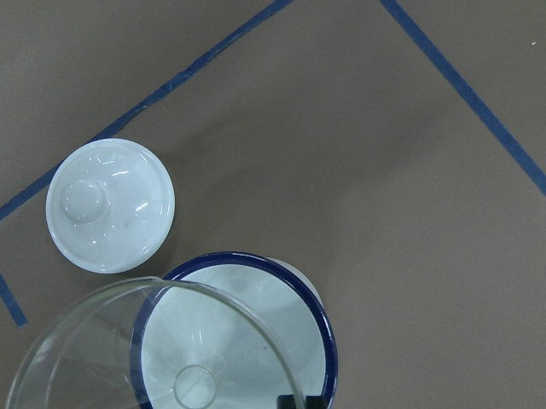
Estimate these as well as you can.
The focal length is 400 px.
the depth at the point at (384, 318)?

about 29.1 centimeters

How far is the point at (409, 203) from me, looking through this camera?

about 29.5 centimeters

How far away from the viewer does the point at (442, 19) sit?

about 30.4 centimeters

Where along the depth axis is the point at (432, 353), counting from the camera?

about 28.4 centimeters

Distance from camera to the point at (467, 276): does it exceed 10 centimeters? Yes or no?

yes

What's the camera's distance to the point at (270, 232)?

about 30.8 centimeters

Next, the distance between the point at (384, 318) and the point at (409, 203).

about 8.7 centimeters

Please report the distance between the lens and the point at (58, 195).

about 31.0 centimeters

